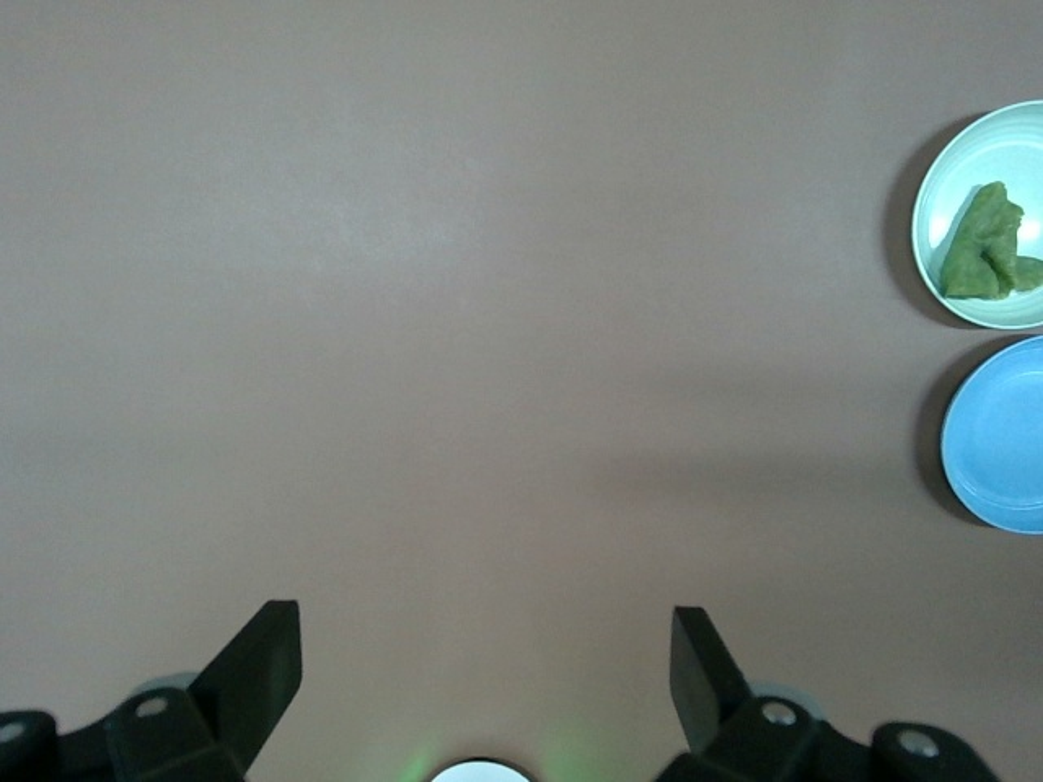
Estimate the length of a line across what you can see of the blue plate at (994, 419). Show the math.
Real span: about 16.3 cm
Edges: (992, 357), (992, 523)
Span in the image = 523 - 357 = 166 px
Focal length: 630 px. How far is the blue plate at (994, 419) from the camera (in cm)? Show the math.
Distance from the camera = focal length * real span / span in the image = 630 * 16.3 / 166 = 61.9 cm
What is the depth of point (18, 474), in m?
0.651
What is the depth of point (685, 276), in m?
0.599
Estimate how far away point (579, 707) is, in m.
0.674
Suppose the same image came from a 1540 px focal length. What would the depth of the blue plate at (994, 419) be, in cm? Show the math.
Distance from the camera = focal length * real span / span in the image = 1540 * 16.3 / 166 = 151.2 cm
